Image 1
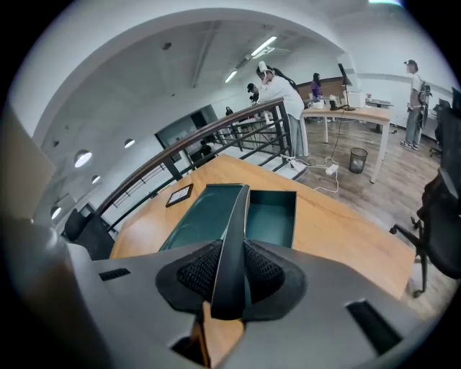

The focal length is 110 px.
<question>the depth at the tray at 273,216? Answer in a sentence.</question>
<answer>It's roughly 261 millimeters from the lens.</answer>
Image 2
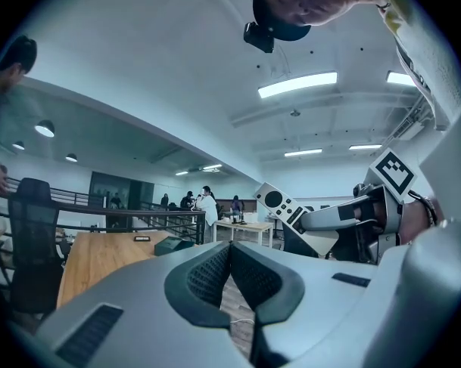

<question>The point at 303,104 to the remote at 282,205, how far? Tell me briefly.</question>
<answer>Around 3554 millimeters.</answer>
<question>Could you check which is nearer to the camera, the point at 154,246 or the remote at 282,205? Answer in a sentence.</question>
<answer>The closer one is the remote at 282,205.</answer>
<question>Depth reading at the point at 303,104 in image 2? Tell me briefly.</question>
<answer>2362 millimeters from the camera.</answer>
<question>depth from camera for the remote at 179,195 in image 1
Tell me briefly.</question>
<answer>Around 564 millimeters.</answer>
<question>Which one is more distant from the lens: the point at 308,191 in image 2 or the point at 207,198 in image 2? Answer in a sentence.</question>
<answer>The point at 308,191 in image 2 is the farther one.</answer>
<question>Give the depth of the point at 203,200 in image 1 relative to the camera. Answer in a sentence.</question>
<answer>The point at 203,200 in image 1 sits about 322 millimeters away.</answer>
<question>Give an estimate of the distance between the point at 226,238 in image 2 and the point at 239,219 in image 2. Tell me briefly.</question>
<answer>approx 1430 millimeters</answer>
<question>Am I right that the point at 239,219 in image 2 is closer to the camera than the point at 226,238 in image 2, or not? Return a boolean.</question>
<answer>True</answer>
